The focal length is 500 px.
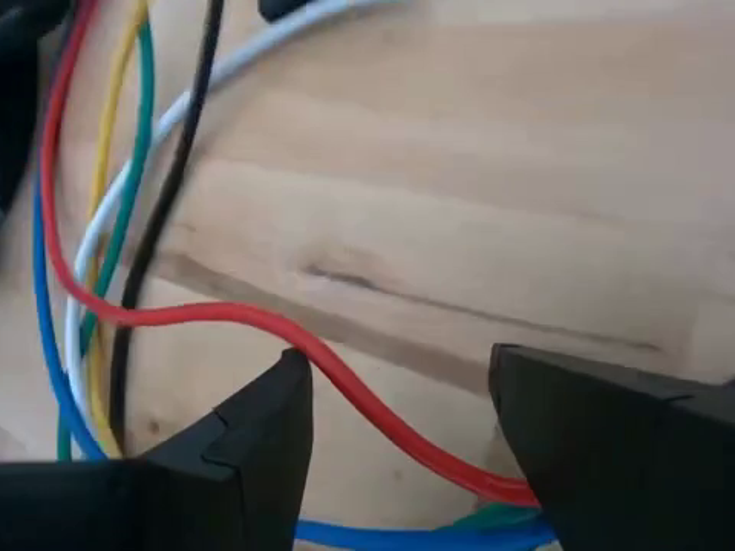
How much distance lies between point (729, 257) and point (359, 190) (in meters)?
0.09

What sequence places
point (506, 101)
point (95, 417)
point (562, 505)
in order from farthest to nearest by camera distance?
point (95, 417), point (506, 101), point (562, 505)

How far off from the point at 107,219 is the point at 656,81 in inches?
7.23

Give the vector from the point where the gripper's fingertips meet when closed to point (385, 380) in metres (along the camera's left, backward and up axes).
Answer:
(0.004, -0.020, -0.008)

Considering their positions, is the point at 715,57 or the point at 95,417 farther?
the point at 95,417

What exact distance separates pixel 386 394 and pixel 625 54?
0.10 meters

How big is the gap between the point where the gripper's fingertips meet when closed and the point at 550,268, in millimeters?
39

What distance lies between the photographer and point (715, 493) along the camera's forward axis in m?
0.05

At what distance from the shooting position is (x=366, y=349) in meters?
0.13

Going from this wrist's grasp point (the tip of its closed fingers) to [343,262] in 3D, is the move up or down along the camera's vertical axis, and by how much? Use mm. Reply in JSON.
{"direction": "up", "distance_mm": 23}

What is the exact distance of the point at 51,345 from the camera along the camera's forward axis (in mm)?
193

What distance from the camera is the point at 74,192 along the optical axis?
0.21 metres

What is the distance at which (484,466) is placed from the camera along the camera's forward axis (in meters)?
0.11

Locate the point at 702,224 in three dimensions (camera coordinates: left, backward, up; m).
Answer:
(-0.065, -0.098, 0.010)

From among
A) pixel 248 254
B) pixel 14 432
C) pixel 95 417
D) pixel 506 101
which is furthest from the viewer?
pixel 14 432

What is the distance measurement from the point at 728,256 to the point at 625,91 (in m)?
0.04

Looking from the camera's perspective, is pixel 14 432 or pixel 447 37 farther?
pixel 14 432

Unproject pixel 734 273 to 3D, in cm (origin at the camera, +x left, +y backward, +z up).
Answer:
(-6.9, -9.4, 0.0)

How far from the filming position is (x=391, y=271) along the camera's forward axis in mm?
130

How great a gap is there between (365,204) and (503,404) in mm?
63

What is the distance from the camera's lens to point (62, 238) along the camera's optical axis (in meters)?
0.21

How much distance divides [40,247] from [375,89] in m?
0.17

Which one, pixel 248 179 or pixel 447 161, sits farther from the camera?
pixel 248 179

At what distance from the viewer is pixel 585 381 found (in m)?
0.08

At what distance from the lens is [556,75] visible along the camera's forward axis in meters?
0.11

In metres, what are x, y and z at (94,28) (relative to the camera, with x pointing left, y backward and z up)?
(0.118, -0.210, 0.107)

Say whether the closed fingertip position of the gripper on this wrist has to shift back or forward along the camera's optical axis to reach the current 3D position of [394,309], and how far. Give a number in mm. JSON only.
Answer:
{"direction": "forward", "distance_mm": 20}
